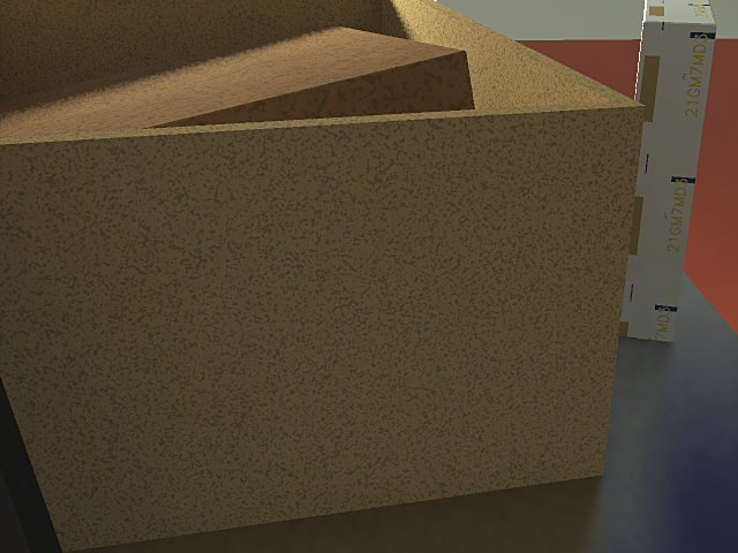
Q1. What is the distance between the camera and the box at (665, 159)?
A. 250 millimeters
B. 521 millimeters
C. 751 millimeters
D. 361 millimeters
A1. B.

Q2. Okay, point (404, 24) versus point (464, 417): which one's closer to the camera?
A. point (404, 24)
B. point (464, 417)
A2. B.

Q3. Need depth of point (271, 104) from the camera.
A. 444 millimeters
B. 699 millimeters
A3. A.

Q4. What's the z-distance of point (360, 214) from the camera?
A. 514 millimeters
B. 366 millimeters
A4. B.

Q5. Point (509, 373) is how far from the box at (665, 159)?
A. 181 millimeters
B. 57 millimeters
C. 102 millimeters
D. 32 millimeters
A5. A.

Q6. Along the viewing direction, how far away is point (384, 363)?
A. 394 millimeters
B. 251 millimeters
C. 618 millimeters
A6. A.

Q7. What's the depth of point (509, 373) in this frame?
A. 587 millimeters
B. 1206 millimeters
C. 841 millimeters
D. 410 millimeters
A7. D.

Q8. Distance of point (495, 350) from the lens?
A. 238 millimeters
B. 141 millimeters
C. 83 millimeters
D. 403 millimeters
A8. D.

